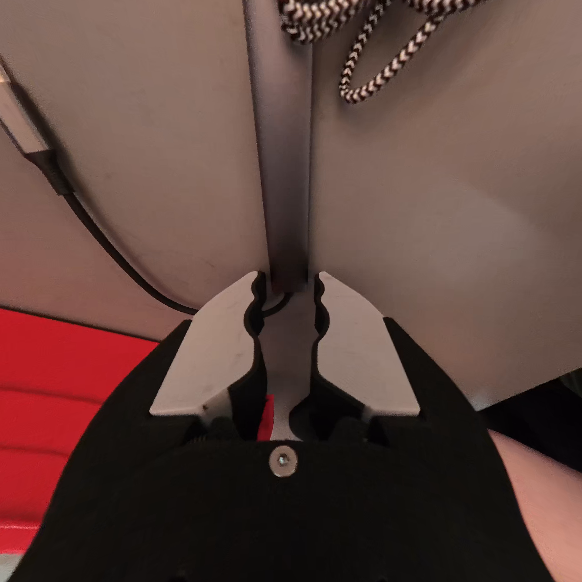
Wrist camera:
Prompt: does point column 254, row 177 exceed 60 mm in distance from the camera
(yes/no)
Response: Yes

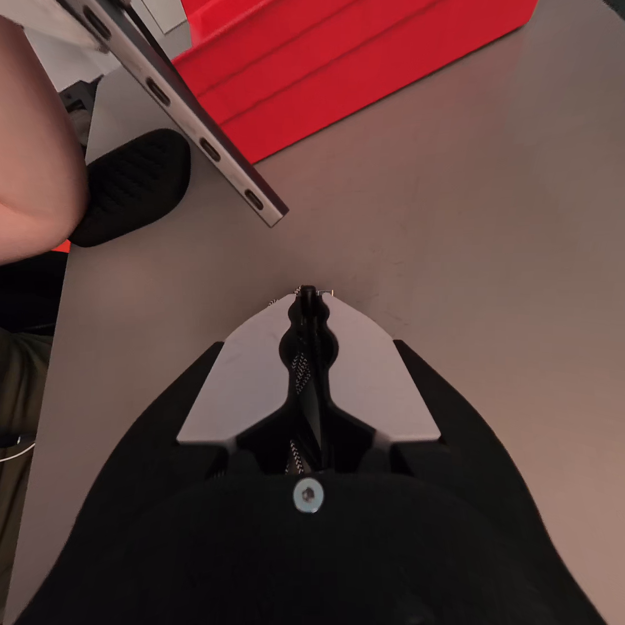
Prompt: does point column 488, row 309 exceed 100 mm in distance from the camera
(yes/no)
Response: Yes

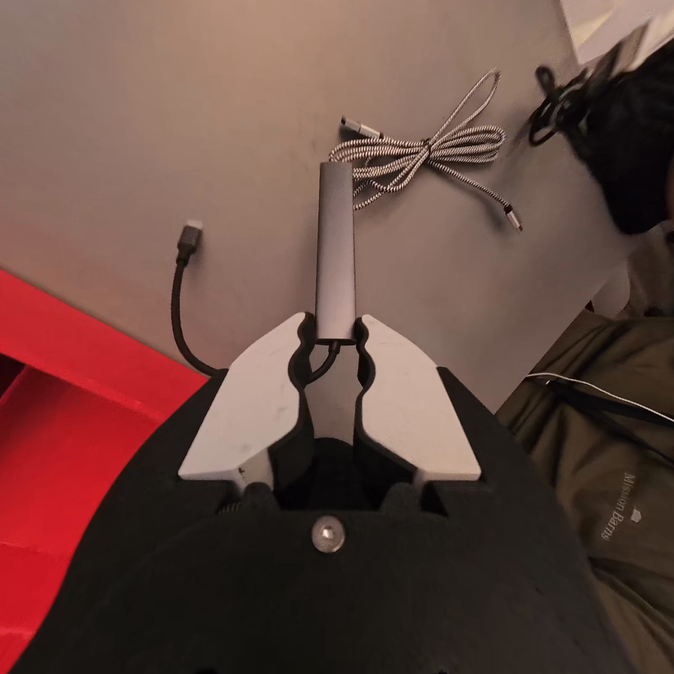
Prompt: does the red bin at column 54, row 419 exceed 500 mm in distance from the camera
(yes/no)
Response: No

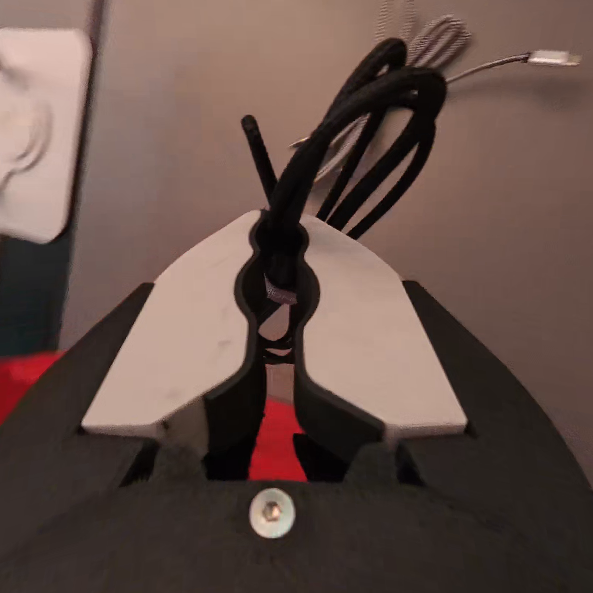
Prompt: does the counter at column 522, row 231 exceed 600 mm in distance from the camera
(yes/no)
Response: No

